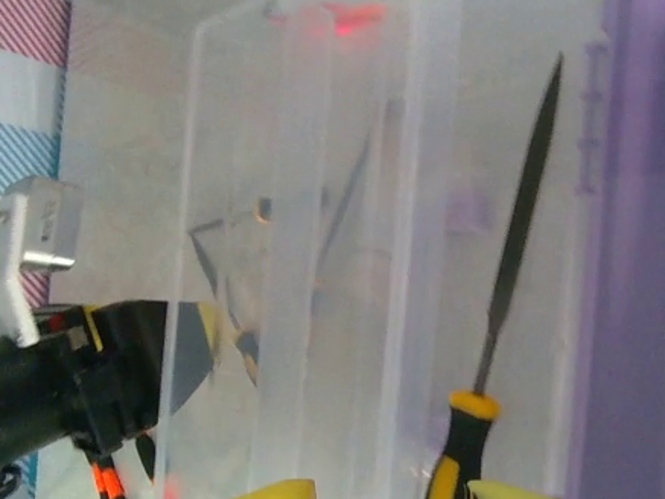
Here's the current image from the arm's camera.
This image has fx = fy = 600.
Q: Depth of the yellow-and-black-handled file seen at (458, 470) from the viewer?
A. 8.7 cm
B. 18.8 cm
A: B. 18.8 cm
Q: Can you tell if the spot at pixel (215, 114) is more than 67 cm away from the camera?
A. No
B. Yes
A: A. No
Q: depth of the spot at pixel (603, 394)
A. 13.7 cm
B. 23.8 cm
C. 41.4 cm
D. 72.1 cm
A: B. 23.8 cm
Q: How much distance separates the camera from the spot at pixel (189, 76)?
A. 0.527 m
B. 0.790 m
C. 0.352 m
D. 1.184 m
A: A. 0.527 m
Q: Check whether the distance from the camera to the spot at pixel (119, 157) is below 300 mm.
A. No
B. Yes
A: A. No
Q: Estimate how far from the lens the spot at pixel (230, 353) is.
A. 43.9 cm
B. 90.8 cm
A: A. 43.9 cm
